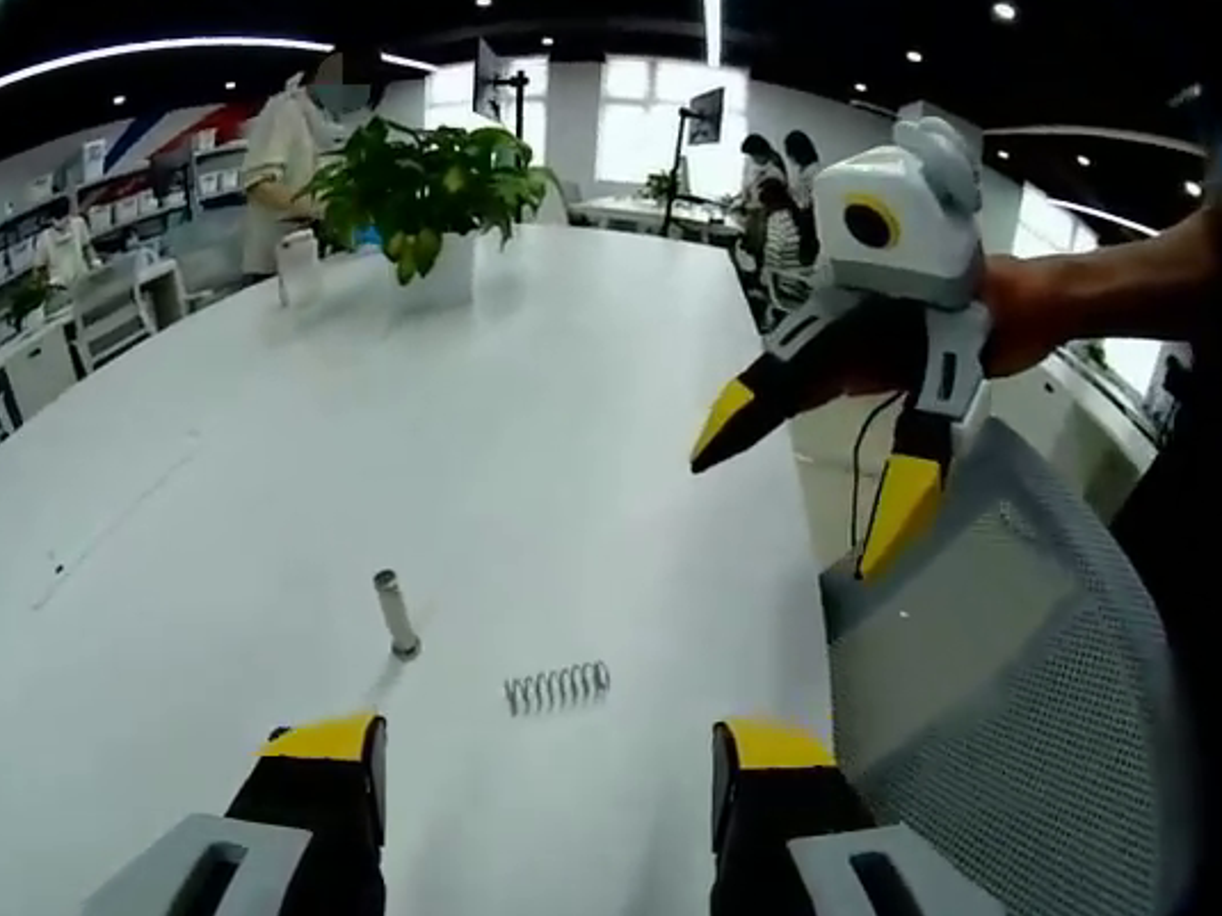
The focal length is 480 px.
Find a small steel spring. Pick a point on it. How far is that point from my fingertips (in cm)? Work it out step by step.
Where the fingertips would meet: pixel (573, 730), depth ≈ 11.6 cm
Small steel spring: pixel (553, 688), depth ≈ 23.6 cm
Ahead = object depth - fingertip depth = 23.6 - 11.6 = 12.0 cm
Right of the fingertips ≈ -0.6 cm
Down from the fingertips ≈ 3.6 cm
Straight-line distance = √(ahead² + right² + down²) = √(12.0² + (-0.6)² + 3.6²) = 12.5 cm
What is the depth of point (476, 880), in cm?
15.6
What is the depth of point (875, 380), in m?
0.204
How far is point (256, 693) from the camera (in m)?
0.213
